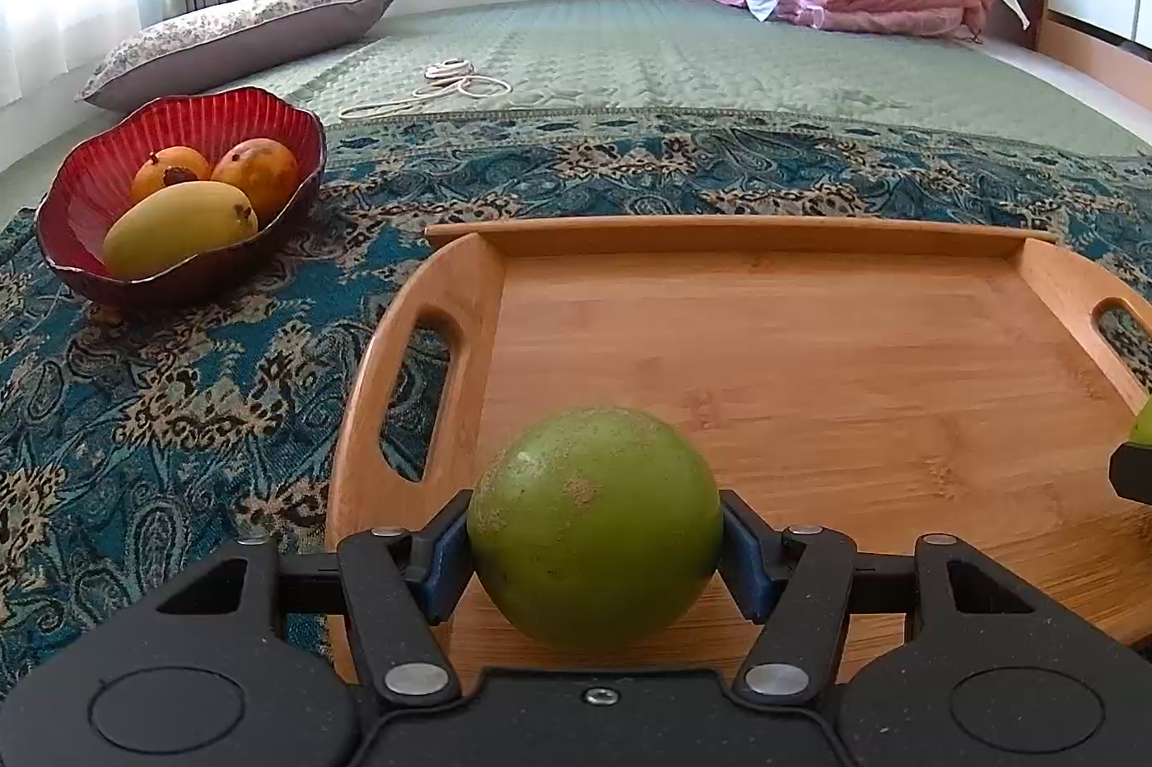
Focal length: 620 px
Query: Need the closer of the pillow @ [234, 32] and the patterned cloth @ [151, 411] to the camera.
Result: Comparing the pillow @ [234, 32] and the patterned cloth @ [151, 411], the smaller distance from the camera belongs to the patterned cloth.
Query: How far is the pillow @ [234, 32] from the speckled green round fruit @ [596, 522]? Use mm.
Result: distance from the pillow @ [234, 32] to the speckled green round fruit @ [596, 522] is roughly 1234 mm
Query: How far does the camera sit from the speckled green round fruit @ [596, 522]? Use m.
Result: The depth of the speckled green round fruit @ [596, 522] is 0.113 m.
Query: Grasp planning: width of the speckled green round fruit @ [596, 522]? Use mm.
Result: The speckled green round fruit @ [596, 522] is roughly 53 mm across.
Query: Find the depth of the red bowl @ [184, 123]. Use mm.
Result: The distance between the lens and the red bowl @ [184, 123] is 380 mm.
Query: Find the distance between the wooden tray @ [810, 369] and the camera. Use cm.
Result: From where the picture was taken, the wooden tray @ [810, 369] is about 24.1 cm away.
